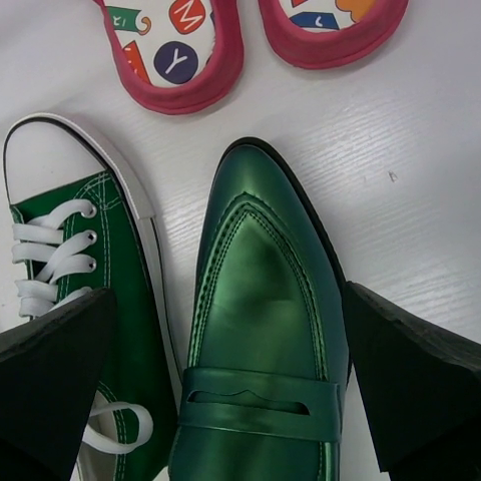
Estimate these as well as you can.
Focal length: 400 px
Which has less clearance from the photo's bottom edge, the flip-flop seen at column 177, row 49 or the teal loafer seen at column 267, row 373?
The teal loafer
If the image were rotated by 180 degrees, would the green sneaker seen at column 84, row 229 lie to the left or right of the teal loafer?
Right
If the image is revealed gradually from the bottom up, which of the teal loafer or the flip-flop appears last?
The flip-flop
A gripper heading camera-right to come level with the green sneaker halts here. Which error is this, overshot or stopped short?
Overshot
